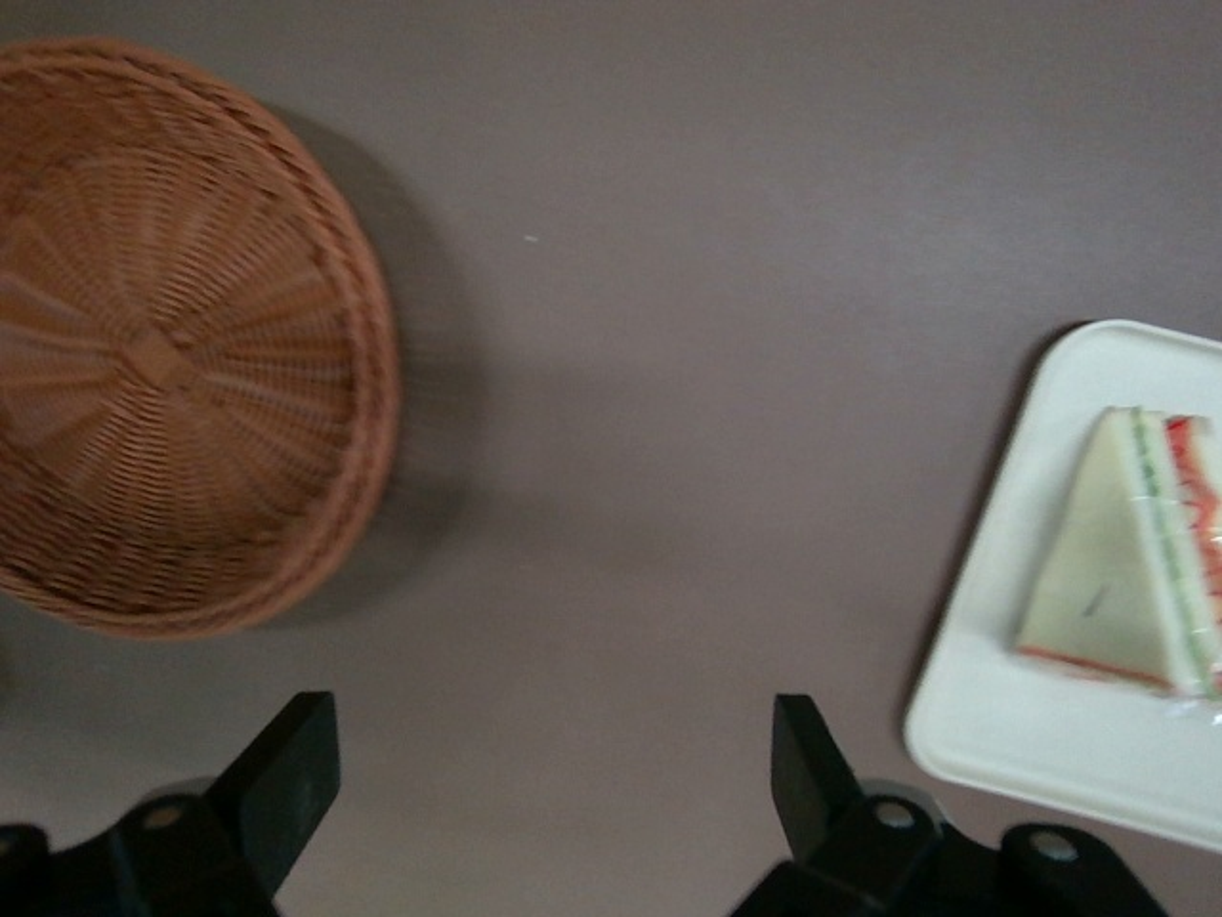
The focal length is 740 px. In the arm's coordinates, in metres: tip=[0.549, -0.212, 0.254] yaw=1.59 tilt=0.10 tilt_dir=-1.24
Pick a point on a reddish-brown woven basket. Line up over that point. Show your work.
Reddish-brown woven basket: at (163, 346)
Where the gripper would land: (634, 475)
Error right in the picture ≈ -0.256 m
Error up in the picture ≈ 0.073 m
Picture right, in the arm's axes = (cos(yaw), sin(yaw)) = (cos(1.59), sin(1.59)) = (-0.019, 1.000)
Picture up, in the arm's axes = (-sin(yaw), cos(yaw)) = (-1.000, -0.019)
Move = error right × picture right + error up × picture up = -0.256 × (-0.019, 1.000) + 0.073 × (-1.000, -0.019) = (-0.068, -0.257) m
New position = tip + move = (0.549, -0.212) + (-0.068, -0.257) = (0.481, -0.469) m
Distance to move = √((-0.068)² + (-0.257)²) = 0.266 m
Already lined up (within 0.02 m)? 0.266 ≥ 0.02, so no
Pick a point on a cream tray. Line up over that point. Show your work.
Cream tray: at (1030, 736)
Where the gripper would land: (634, 475)
Error right in the picture ≈ 0.222 m
Error up in the picture ≈ -0.149 m
Picture right, in the arm's axes = (cos(yaw), sin(yaw)) = (cos(1.59), sin(1.59)) = (-0.019, 1.000)
Picture up, in the arm's axes = (-sin(yaw), cos(yaw)) = (-1.000, -0.019)
Move = error right × picture right + error up × picture up = 0.222 × (-0.019, 1.000) + (-0.149) × (-1.000, -0.019) = (0.145, 0.225) m
New position = tip + move = (0.549, -0.212) + (0.145, 0.225) = (0.694, 0.013) m
Distance to move = √(0.145² + 0.225²) = 0.268 m
Already lined up (within 0.02 m)? 0.268 ≥ 0.02, so no
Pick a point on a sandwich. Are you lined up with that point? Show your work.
Sandwich: at (1127, 577)
Where the gripper would land: (634, 475)
Error right in the picture ≈ 0.259 m
Error up in the picture ≈ -0.053 m
Picture right, in the arm's axes = (cos(yaw), sin(yaw)) = (cos(1.59), sin(1.59)) = (-0.019, 1.000)
Picture up, in the arm's axes = (-sin(yaw), cos(yaw)) = (-1.000, -0.019)
Move = error right × picture right + error up × picture up = 0.259 × (-0.019, 1.000) + (-0.053) × (-1.000, -0.019) = (0.048, 0.260) m
New position = tip + move = (0.549, -0.212) + (0.048, 0.260) = (0.597, 0.048) m
Distance to move = √(0.048² + 0.260²) = 0.264 m
Lined up (within 0.02 m)? 0.264 ≥ 0.02, so no
